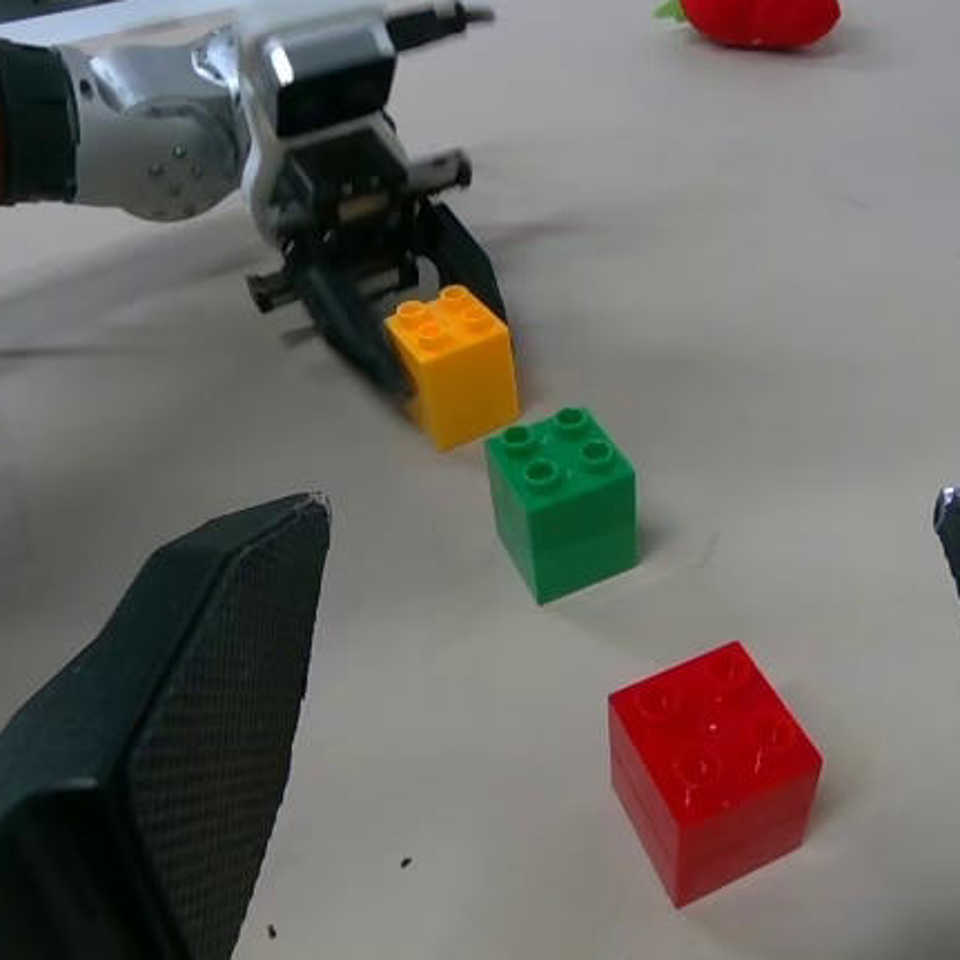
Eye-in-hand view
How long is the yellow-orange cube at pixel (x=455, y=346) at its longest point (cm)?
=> 4.7
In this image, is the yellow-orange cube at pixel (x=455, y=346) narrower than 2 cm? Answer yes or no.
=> no
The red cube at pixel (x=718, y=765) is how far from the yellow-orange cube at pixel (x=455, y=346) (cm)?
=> 15.0
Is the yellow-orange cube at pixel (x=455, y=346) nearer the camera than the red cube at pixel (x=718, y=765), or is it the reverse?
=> red cube
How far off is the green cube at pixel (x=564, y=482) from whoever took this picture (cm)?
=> 21.8
